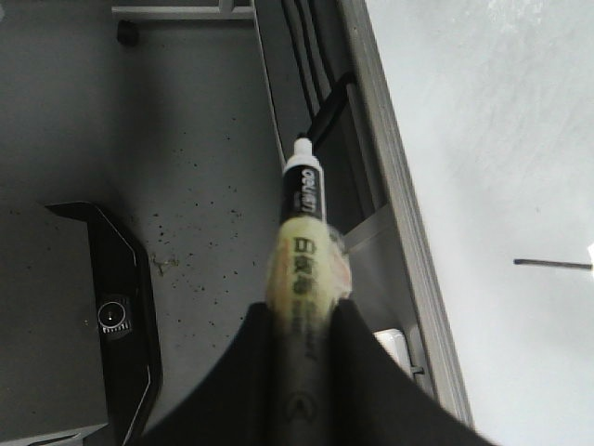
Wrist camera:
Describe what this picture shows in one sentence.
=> A gripper holds a whiteboard marker upright beside the metal edge of a white surface, with a grey floor and some dark equipment in the background.
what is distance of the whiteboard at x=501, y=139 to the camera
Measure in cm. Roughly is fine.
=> The distance between the lens and the whiteboard at x=501, y=139 is 28 cm.
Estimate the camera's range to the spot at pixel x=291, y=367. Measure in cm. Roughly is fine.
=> The estimated depth of the spot at pixel x=291, y=367 from the camera is 9 cm.
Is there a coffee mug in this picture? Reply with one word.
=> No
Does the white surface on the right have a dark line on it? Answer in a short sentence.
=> Yes, there is a short dark line on the white surface.
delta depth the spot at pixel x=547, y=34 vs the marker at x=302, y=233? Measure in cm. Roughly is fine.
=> From the camera, the spot at pixel x=547, y=34 is more distant than the marker at x=302, y=233 by 15 cm.
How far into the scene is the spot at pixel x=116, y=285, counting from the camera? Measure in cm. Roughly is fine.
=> The distance from the camera to the spot at pixel x=116, y=285 comes out to 90 cm.
